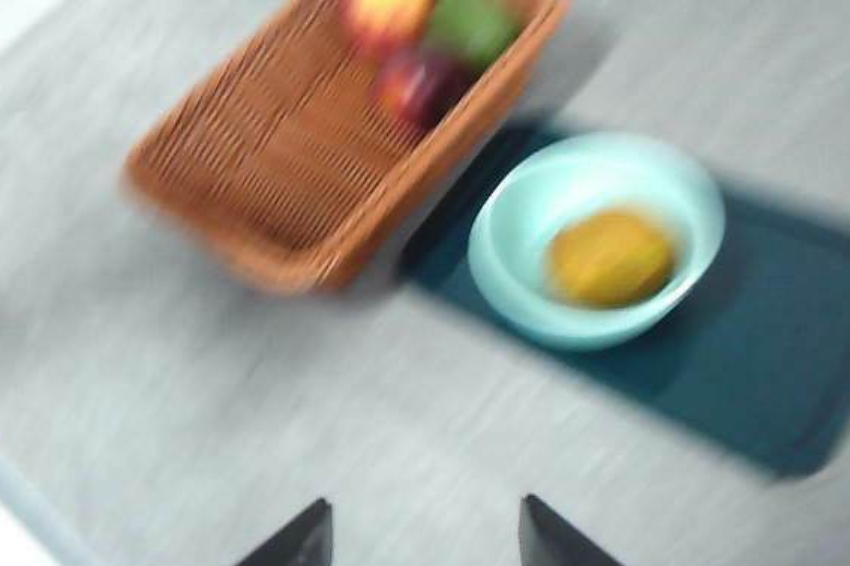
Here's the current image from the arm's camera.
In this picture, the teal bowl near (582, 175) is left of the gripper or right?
Right.
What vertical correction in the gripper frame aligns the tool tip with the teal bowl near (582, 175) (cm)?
3 centimeters up.
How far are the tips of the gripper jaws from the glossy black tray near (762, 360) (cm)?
About 30 centimeters.
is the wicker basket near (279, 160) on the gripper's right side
Nope.
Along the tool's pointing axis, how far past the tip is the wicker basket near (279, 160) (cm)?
About 42 centimeters.
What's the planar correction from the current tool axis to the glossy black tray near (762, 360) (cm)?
18 centimeters to the right and 6 centimeters down.
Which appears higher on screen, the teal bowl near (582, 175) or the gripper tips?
The teal bowl near (582, 175).
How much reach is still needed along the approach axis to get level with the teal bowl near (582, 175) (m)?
About 0.30 meters.
